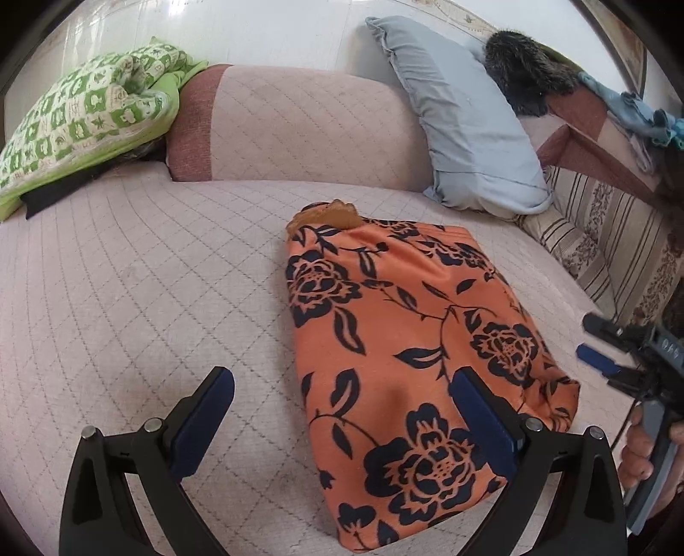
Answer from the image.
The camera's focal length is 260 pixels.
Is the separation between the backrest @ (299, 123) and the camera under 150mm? No
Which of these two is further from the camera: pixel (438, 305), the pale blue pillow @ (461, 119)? The pale blue pillow @ (461, 119)
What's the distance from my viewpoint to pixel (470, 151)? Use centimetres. 34.1cm
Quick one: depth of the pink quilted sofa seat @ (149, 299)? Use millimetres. 186mm
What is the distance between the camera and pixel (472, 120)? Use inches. 13.2in
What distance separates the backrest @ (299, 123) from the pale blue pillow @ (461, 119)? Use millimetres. 270mm
